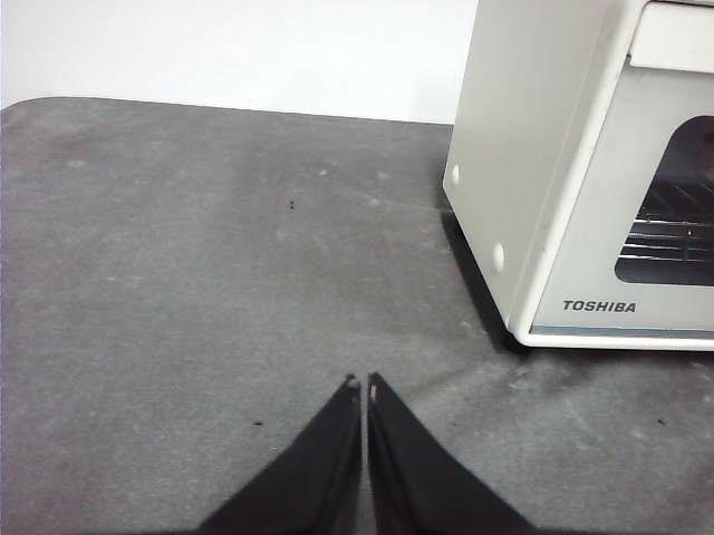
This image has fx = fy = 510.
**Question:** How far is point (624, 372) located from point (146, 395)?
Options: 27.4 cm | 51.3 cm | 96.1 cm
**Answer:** 27.4 cm

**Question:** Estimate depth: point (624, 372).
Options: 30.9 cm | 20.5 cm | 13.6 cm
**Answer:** 30.9 cm

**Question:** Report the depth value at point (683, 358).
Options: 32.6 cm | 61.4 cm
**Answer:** 32.6 cm

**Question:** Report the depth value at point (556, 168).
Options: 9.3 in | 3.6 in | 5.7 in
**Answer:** 9.3 in

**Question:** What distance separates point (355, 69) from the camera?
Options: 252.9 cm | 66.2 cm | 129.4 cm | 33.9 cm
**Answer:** 66.2 cm

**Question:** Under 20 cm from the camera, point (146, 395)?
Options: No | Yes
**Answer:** No

